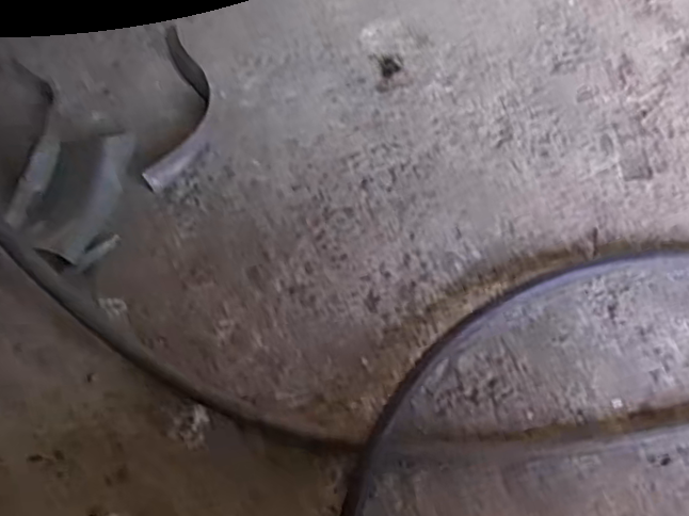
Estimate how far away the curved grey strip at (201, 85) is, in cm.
72.6
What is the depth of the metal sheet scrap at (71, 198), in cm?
65.8
